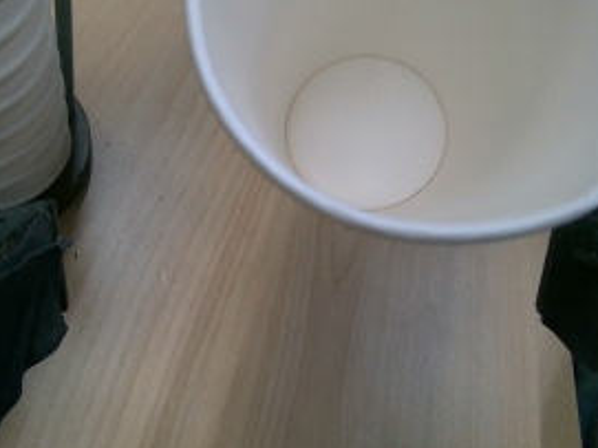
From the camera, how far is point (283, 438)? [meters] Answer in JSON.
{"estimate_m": 0.195}
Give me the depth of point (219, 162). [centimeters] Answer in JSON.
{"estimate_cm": 25.0}
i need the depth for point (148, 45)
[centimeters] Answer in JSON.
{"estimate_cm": 27.6}
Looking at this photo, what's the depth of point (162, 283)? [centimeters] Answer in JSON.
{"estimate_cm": 21.0}
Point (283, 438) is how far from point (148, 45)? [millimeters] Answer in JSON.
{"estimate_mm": 226}
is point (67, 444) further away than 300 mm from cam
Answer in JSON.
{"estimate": false}
